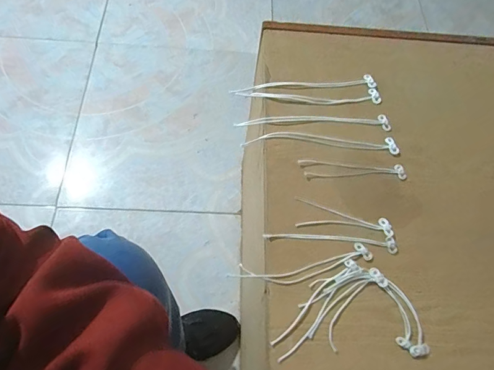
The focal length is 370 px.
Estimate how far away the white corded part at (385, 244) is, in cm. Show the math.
Edge pixels: (265, 238), (396, 244)
Physical size ≈ 14.6 cm
Size in the image = √((396 − 265)² + (244 − 238)²) = 131 px
Distance from the camera = focal length × physical size / size in the image = 370 × 14.6 / 131 = 41.2 cm
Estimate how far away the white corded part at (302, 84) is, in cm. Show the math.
Edge pixels: (232, 90), (376, 83)
Physical size ≈ 20.0 cm
Size in the image = √((376 − 232)² + (90 − 83)²) = 144 px
Distance from the camera = focal length × physical size / size in the image = 370 × 20.0 / 144 = 51.4 cm
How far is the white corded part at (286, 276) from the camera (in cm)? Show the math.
Edge pixels: (228, 276), (369, 252)
Physical size ≈ 15.3 cm
Size in the image = √((369 − 228)² + (276 − 252)²) = 143 px
Distance from the camera = focal length × physical size / size in the image = 370 × 15.3 / 143 = 39.6 cm
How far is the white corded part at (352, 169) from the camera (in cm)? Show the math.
Edge pixels: (302, 169), (405, 171)
Physical size ≈ 12.6 cm
Size in the image = √((405 − 302)² + (171 − 169)²) = 103 px
Distance from the camera = focal length × physical size / size in the image = 370 × 12.6 / 103 = 45.3 cm
